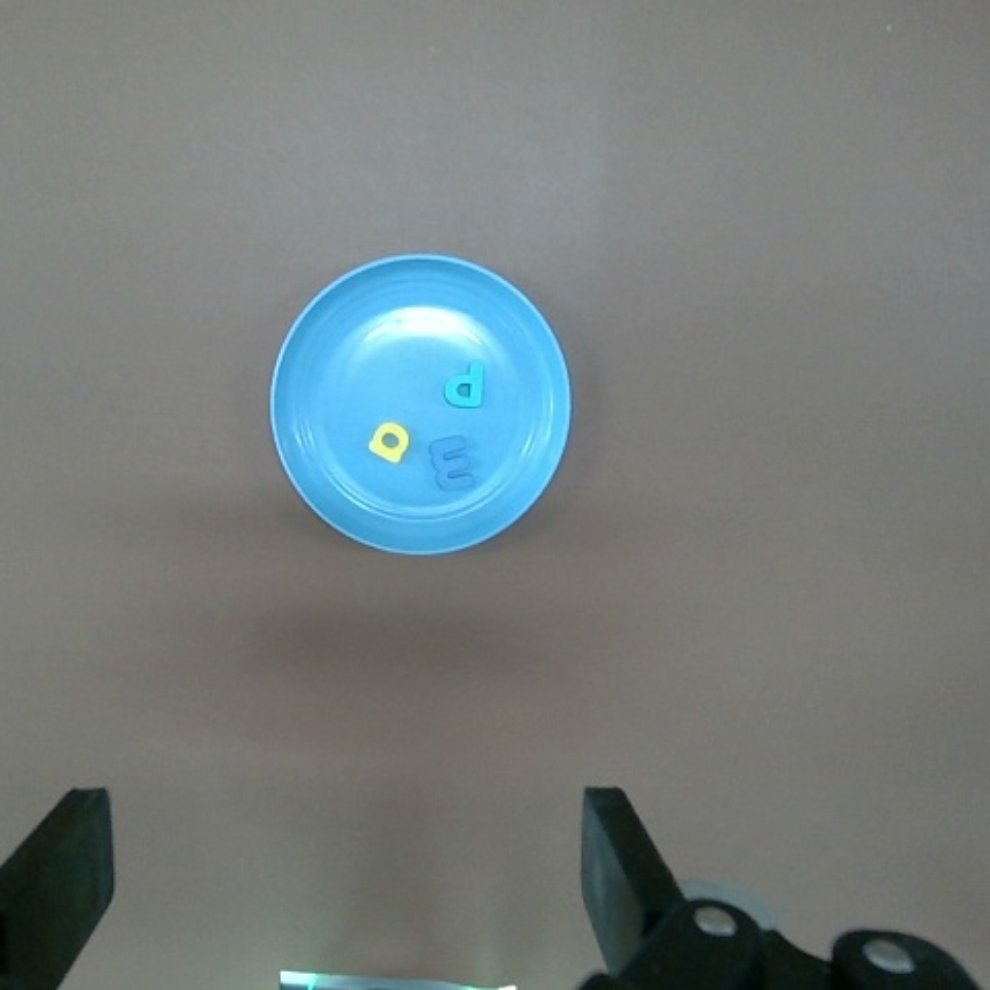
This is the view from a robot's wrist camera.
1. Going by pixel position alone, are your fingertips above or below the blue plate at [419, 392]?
Below.
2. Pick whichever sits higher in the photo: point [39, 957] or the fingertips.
The fingertips.
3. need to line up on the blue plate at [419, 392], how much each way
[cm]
Right by 2.3 centimetres, up by 10.4 centimetres.
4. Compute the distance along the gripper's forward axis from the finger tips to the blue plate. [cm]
~39.0 centimetres.
